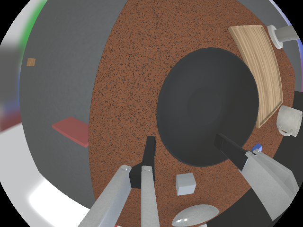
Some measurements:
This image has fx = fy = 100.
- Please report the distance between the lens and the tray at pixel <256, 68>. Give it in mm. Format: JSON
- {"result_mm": 139}
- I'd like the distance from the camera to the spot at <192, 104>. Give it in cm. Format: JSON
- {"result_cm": 17.3}
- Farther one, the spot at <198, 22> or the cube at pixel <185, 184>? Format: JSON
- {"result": "cube at pixel <185, 184>"}
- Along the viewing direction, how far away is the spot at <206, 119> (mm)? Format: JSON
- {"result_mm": 178}
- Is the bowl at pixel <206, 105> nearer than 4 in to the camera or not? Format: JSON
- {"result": false}
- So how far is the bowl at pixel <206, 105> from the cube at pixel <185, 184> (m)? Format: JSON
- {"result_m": 0.175}
